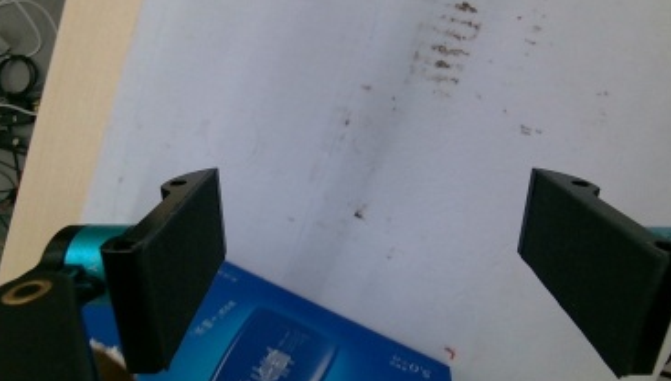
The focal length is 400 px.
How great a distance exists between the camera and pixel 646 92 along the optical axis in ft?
0.928

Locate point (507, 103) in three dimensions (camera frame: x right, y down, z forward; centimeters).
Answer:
(13.1, -6.7, 30.0)

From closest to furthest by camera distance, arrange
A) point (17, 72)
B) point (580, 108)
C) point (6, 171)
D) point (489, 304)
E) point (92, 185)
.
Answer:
1. point (580, 108)
2. point (489, 304)
3. point (92, 185)
4. point (17, 72)
5. point (6, 171)

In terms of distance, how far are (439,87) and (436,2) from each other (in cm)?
6.4

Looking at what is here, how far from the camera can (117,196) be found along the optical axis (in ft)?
1.219

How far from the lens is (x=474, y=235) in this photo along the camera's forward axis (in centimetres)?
31.5

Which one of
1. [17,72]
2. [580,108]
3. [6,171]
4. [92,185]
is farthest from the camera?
[6,171]

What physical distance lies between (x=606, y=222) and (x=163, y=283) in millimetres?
87

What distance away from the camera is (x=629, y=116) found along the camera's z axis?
0.286 m

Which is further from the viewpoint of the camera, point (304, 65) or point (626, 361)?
point (304, 65)

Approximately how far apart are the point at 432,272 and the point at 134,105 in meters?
0.300

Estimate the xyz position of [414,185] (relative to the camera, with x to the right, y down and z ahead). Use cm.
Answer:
(6.3, -0.4, 31.9)

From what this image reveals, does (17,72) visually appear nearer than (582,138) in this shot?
No

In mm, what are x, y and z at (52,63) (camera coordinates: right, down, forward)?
(-280, -126, 389)

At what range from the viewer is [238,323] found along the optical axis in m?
0.278

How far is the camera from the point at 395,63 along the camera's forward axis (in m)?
0.312

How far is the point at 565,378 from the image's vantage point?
314 mm

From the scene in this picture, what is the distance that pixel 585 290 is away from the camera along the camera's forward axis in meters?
0.084

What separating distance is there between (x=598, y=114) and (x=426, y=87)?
0.419 ft

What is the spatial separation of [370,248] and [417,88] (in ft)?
0.441

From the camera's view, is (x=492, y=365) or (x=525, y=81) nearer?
(x=525, y=81)

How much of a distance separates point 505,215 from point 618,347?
0.247 meters

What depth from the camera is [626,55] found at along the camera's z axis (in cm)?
28.3
